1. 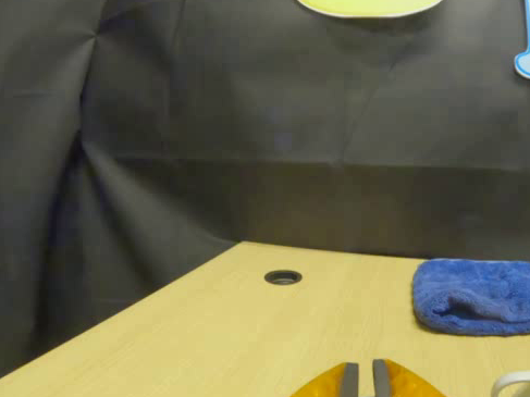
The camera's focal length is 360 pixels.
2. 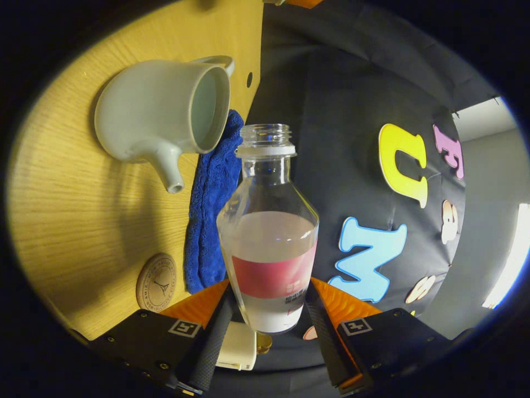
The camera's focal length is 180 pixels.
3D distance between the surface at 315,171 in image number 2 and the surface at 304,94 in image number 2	0.300m
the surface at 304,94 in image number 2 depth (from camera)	0.476m
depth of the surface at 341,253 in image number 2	0.473m
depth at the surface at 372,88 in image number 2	0.479m
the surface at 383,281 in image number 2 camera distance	0.475m
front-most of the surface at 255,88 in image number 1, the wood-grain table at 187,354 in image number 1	The wood-grain table at 187,354 in image number 1
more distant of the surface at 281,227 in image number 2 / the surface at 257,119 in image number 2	The surface at 257,119 in image number 2
